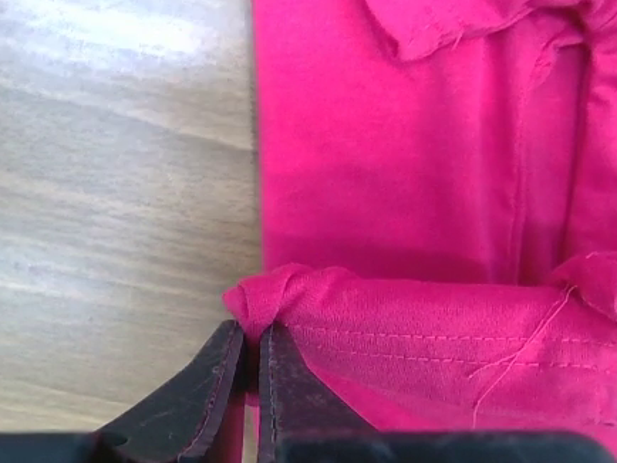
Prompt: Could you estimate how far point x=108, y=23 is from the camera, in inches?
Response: Estimated at 6.8 inches.

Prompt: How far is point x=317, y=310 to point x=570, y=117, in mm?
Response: Roughly 116 millimetres.

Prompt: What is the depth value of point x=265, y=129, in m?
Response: It's about 0.185 metres away.

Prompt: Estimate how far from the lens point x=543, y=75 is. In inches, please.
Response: Point x=543, y=75 sits about 7.3 inches away.

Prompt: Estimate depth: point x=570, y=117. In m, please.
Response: That's 0.193 metres.

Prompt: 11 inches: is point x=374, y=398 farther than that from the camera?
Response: Nope.

